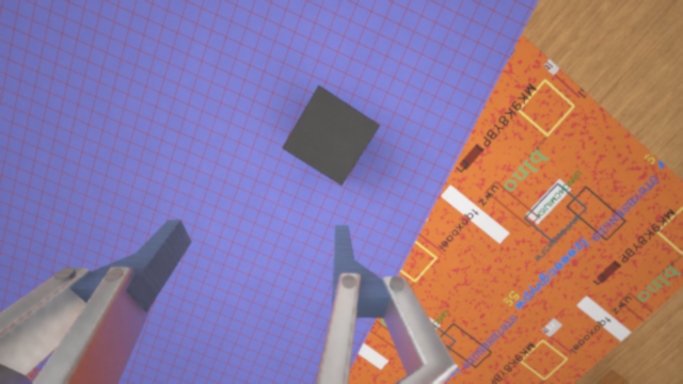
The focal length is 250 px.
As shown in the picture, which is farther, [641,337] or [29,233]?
[641,337]

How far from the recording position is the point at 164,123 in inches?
8.86

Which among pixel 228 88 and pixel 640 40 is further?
pixel 640 40

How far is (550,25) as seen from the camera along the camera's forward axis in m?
1.020

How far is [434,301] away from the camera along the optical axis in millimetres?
250

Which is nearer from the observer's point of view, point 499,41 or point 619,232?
point 499,41

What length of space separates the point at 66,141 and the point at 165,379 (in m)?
0.260

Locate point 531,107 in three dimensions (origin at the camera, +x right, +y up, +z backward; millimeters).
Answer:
(165, 74, -218)

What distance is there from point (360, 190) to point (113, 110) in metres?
0.233

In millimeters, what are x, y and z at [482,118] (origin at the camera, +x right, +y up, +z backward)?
(124, 64, -220)

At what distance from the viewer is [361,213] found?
23.6 centimetres

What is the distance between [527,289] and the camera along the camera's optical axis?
0.807 ft

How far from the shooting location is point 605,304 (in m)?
0.247

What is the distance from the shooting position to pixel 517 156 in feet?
0.737

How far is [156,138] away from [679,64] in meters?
1.825

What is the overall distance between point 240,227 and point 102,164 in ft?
0.454

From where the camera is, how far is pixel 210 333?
0.260 metres
